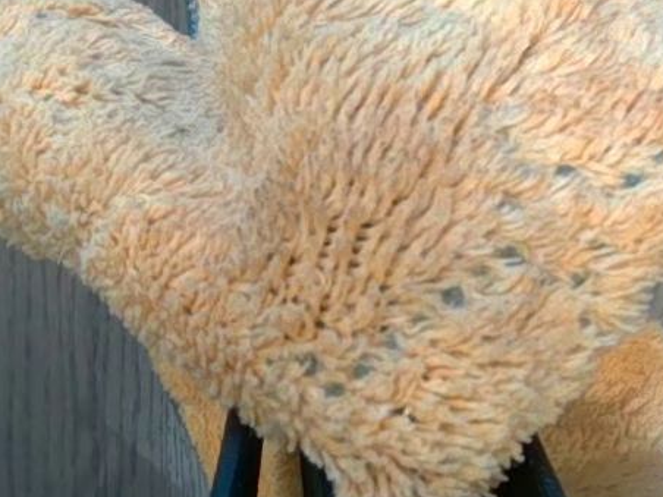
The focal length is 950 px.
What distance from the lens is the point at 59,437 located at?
0.457 metres

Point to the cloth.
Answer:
[355,164]

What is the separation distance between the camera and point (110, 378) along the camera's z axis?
445 millimetres

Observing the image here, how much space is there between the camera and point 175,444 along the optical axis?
460mm

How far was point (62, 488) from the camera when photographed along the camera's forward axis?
18.41 inches
